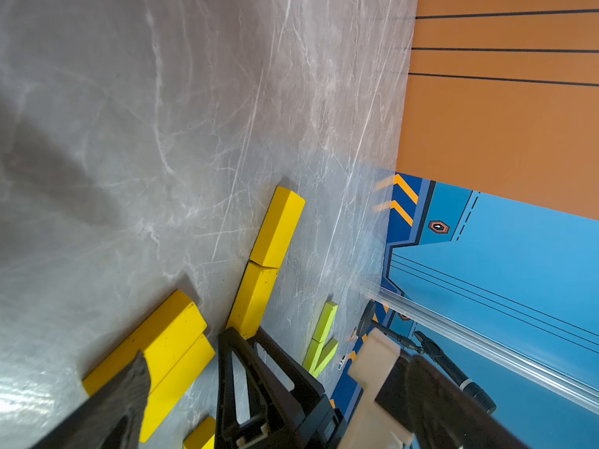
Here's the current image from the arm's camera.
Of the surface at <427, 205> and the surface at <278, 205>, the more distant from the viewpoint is the surface at <427, 205>.
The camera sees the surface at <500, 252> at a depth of six hundred thirteen millimetres.
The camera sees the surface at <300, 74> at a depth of one hundred ninety millimetres.
